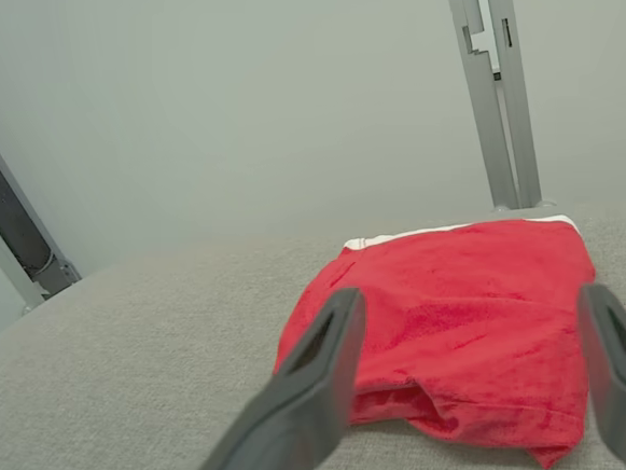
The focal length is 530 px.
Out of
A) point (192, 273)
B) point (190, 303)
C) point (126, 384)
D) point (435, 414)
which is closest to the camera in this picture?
point (435, 414)

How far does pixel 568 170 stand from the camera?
0.709 metres

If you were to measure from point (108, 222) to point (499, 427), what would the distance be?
111.7 cm

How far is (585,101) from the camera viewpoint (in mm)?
656

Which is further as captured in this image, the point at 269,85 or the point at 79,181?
the point at 79,181

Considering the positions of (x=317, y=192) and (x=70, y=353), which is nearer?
(x=70, y=353)

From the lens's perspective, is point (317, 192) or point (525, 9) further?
point (317, 192)

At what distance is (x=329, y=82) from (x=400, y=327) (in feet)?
2.014

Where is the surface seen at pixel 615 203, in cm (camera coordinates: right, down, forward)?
(25.4, -2.9, 41.1)

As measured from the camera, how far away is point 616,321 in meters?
0.087

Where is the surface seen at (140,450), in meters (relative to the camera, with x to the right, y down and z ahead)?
(-0.100, 0.128, 0.342)

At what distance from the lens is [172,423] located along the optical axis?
1.157 ft

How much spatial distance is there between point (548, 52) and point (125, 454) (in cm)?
63.4

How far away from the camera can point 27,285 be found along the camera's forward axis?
1103mm

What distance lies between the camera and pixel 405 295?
29.1 cm

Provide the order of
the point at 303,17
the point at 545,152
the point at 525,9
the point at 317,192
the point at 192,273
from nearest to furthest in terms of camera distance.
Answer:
the point at 192,273 → the point at 525,9 → the point at 545,152 → the point at 303,17 → the point at 317,192

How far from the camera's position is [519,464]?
22.0cm

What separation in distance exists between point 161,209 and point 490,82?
0.689 meters

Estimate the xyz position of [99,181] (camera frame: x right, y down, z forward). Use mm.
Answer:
(-401, -101, 1165)

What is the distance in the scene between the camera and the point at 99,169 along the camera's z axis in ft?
3.756

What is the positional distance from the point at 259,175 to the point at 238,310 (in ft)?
1.798

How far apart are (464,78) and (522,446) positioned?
0.614 metres

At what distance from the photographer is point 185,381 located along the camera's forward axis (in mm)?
389
